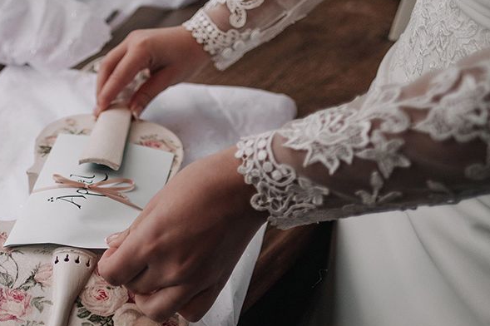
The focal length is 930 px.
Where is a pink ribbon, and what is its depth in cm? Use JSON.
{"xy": [98, 188], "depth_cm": 83.2}
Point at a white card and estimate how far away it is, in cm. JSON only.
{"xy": [85, 204], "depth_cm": 81.6}
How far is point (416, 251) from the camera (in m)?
0.840
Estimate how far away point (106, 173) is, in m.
0.860
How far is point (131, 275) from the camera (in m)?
0.702
